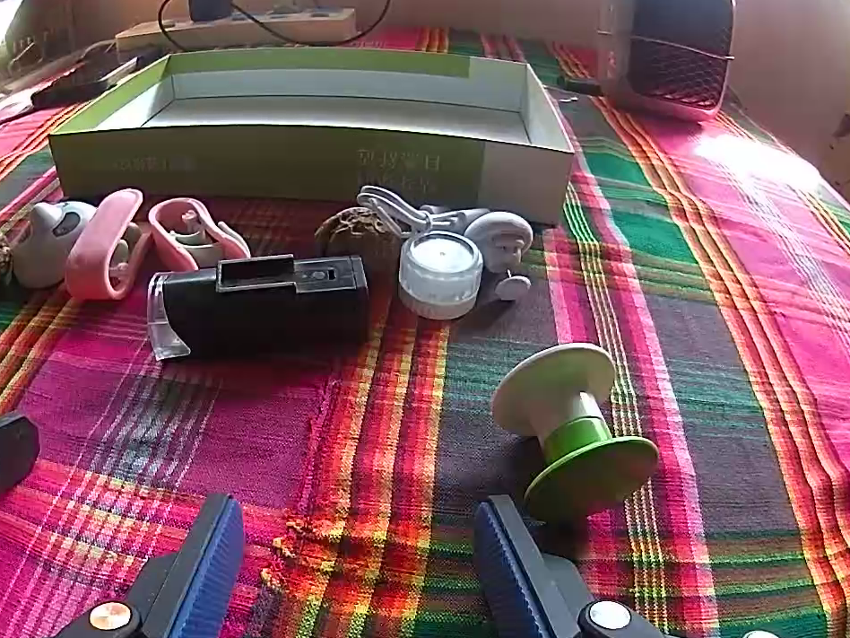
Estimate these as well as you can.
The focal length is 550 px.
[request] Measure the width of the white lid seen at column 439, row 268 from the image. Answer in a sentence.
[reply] The white lid seen at column 439, row 268 has a width of 2.6 cm.
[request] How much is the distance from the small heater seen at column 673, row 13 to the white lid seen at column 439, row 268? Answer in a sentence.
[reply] Taking depth into account, the small heater seen at column 673, row 13 and the white lid seen at column 439, row 268 are 33.6 cm apart.
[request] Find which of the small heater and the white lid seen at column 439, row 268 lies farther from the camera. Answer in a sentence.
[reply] For the small heater versus the white lid seen at column 439, row 268, the deeper object is the small heater.
